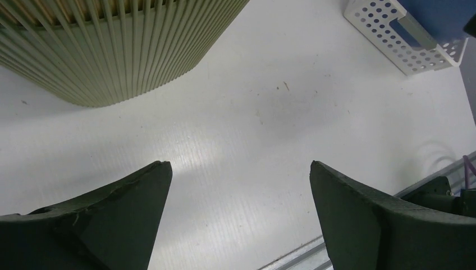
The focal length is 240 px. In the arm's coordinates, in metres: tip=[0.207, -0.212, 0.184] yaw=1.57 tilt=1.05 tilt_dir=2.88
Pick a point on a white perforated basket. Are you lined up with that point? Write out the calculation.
White perforated basket: at (371, 14)
Going straight down, the gripper lands at: (184, 166)
Gap right in the image: about 0.294 m
Gap up in the image: about 0.255 m
Image right, in the arm's axes = (cos(yaw), sin(yaw)) = (cos(1.57), sin(1.57)) = (0.001, 1.000)
Image up, in the arm's axes = (-sin(yaw), cos(yaw)) = (-1.000, 0.001)
Move = gap right * image right + gap up * image up = 0.294 * (0.001, 1.000) + 0.255 * (-1.000, 0.001) = (-0.255, 0.294) m
New position = tip + move = (0.207, -0.212) + (-0.255, 0.294) = (-0.048, 0.082) m
Distance to move = sqrt((-0.255)^2 + 0.294^2) = 0.389 m
Lined up (within 0.02 m)? 0.389 >= 0.02, so no
